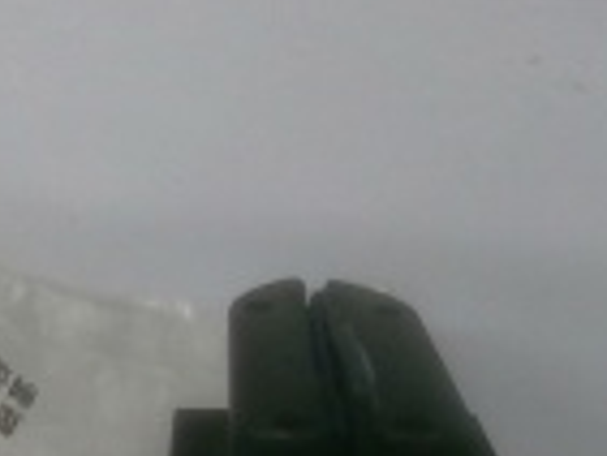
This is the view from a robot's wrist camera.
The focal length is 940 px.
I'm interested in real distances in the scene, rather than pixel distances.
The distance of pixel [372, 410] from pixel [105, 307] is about 8 cm.
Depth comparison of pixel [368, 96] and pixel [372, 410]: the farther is pixel [368, 96].
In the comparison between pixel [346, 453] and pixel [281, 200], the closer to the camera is pixel [346, 453].
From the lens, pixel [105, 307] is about 16 cm away.
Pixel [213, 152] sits 17 cm from the camera.
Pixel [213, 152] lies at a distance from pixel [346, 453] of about 10 cm.
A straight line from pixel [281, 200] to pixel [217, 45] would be 4 cm long.
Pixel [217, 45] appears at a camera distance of 19 cm.
